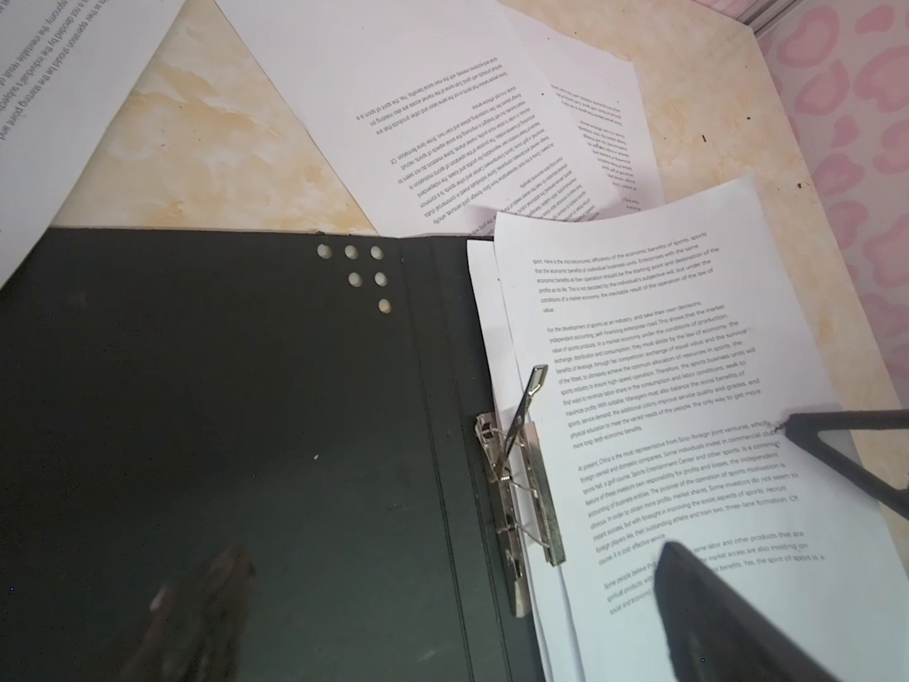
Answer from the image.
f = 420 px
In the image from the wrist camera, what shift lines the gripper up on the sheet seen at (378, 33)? 0.043 m left; 0.123 m up.
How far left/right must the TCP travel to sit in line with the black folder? 0.113 m left.
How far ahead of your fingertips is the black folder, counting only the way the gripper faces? About 0.090 m.
